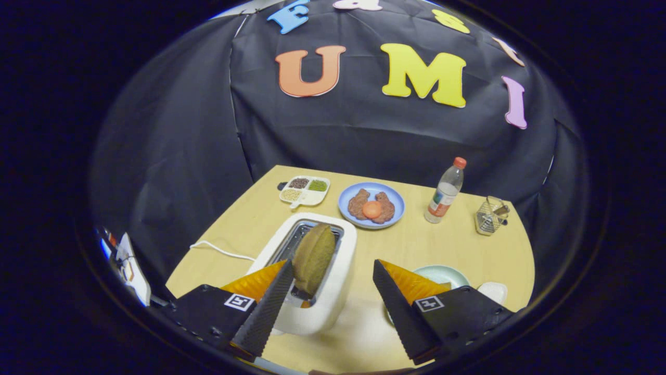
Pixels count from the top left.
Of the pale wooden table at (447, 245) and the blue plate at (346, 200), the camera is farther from the blue plate.
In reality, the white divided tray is 159 mm wide.
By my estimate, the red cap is 322 mm from the camera.
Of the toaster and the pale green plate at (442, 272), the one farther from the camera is the pale green plate.
